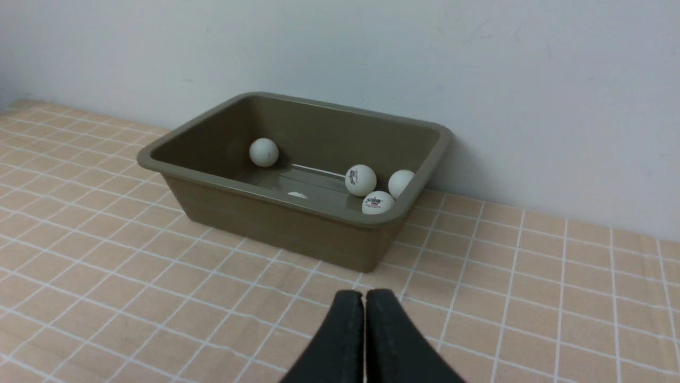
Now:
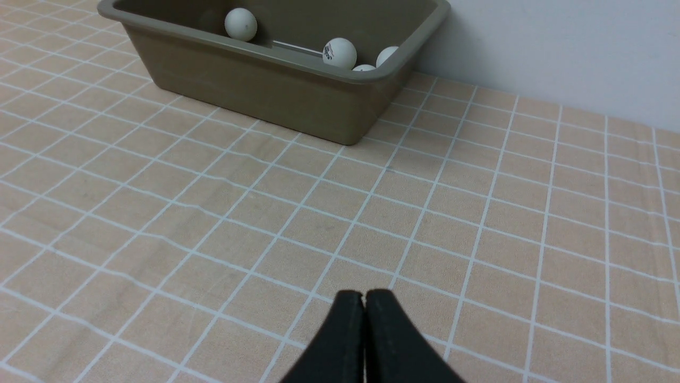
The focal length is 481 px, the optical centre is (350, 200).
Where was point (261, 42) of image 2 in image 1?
[281, 166]
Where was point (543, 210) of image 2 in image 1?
[554, 338]
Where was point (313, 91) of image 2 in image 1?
[332, 230]
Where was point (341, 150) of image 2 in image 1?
[359, 277]
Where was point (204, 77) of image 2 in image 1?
[233, 215]
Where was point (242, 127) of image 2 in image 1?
[267, 257]
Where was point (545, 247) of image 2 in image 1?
[558, 379]
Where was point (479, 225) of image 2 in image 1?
[494, 357]
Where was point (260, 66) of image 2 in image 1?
[283, 209]
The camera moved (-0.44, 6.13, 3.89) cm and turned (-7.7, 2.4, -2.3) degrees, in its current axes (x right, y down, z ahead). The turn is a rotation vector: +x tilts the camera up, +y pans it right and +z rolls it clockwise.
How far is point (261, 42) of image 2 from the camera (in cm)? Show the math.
Same point in image 1: (281, 166)
Lens distortion: small
Corrected for the turn = (281, 166) rotated by (7.7, -2.4, 2.3) degrees = (262, 96)
Disparity in y = 96 - 42 = 54 px
Pixels from centre = 96 - 200 = -104 px
Depth = (focal length * move down - pixels from centre * move ahead) / disparity = (481 * 6.13 - (-104) * 3.89) / 54 = (2948.53 - (-404.56)) / 54 = 3353.09 / 54 = 62.1 cm
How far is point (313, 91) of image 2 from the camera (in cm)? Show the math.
Same point in image 1: (332, 230)
Lens distortion: small
Corrected for the turn = (332, 230) rotated by (7.7, -2.4, 2.3) degrees = (312, 164)
Disparity in y = 164 - 91 = 73 px
Pixels from centre = 164 - 200 = -36 px
Depth = (focal length * move down - pixels from centre * move ahead) / disparity = (481 * 6.13 - (-36) * 3.89) / 73 = (2948.53 - (-140.04)) / 73 = 3088.57 / 73 = 42.3 cm
